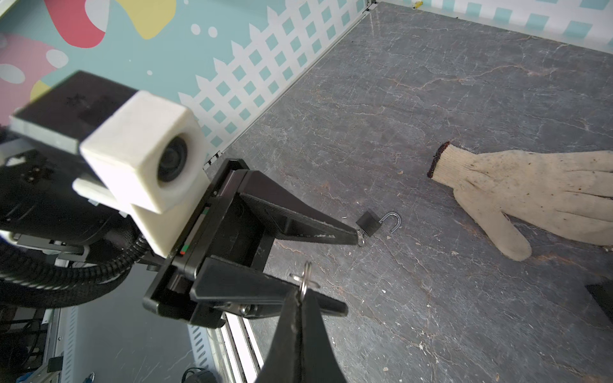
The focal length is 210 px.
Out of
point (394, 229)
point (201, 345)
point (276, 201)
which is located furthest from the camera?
point (201, 345)

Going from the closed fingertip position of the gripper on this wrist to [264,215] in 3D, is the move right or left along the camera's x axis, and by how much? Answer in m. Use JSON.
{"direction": "left", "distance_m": 0.026}

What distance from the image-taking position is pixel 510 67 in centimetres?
37.9

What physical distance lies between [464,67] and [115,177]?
0.552 m

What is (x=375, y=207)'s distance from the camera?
14.89 inches

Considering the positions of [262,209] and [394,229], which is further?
[394,229]

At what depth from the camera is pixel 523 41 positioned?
1.274ft

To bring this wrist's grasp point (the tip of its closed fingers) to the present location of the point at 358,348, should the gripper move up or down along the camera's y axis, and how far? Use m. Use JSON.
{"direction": "down", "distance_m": 0.171}

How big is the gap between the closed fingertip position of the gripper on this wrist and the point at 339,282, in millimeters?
285

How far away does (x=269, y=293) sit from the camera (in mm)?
114

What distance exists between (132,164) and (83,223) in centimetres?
11.7

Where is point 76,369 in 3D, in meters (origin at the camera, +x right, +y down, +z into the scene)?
(-0.530, 0.411, 0.505)

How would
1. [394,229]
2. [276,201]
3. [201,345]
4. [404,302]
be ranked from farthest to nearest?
[201,345] → [394,229] → [404,302] → [276,201]

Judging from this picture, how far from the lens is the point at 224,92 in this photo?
60.1cm

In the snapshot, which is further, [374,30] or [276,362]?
[374,30]

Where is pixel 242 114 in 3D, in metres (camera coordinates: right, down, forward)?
(-0.184, -0.202, 0.670)

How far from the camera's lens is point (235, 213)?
0.145 metres

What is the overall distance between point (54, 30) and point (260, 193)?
0.546 m

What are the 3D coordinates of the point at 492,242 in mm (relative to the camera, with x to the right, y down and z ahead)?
(262, 76, 294)

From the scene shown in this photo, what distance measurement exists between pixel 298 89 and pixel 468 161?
16.93 inches

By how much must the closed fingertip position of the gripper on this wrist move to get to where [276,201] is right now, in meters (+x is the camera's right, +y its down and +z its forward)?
(-0.016, -0.039, 0.046)

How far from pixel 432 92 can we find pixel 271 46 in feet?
1.401

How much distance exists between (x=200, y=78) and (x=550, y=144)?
0.694m

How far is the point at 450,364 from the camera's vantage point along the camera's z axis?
0.264m

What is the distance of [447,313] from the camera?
284 millimetres

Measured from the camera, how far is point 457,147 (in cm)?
36.2
